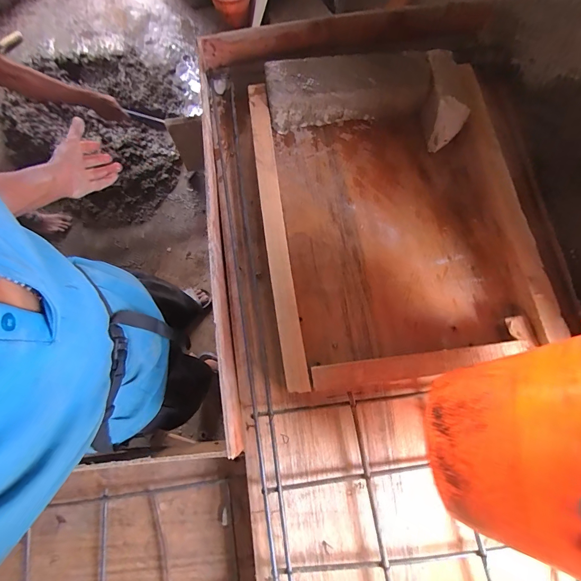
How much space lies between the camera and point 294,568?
1.496ft

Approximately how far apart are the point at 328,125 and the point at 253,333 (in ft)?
1.431

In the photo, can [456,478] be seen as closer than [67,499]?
Yes

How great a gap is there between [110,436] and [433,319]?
0.529 m

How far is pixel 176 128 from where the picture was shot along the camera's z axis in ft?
2.418

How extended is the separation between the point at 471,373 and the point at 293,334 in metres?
0.242

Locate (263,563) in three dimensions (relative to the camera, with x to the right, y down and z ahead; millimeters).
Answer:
(-38, 391, 470)

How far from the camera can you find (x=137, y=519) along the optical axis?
0.559 meters

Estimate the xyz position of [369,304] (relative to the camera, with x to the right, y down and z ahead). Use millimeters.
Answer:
(135, 24, 565)

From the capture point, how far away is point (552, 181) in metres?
0.586

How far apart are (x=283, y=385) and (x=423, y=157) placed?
1.643 feet

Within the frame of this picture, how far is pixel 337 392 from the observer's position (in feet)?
1.712

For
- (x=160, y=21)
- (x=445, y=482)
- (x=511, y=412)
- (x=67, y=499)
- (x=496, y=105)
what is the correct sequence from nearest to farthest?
1. (x=511, y=412)
2. (x=445, y=482)
3. (x=67, y=499)
4. (x=496, y=105)
5. (x=160, y=21)

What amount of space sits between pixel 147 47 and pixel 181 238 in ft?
4.599

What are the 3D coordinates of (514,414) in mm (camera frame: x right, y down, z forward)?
(195, 108, 285)

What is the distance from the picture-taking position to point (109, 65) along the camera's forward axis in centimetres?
188.5

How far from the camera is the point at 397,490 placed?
19.37 inches

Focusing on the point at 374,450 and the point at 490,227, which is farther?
the point at 490,227

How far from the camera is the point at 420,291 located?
0.564 meters

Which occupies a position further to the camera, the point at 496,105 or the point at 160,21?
the point at 160,21

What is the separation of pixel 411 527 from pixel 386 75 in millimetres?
758

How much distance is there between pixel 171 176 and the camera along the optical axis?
167.2cm

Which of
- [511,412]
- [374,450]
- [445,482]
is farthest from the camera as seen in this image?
[374,450]
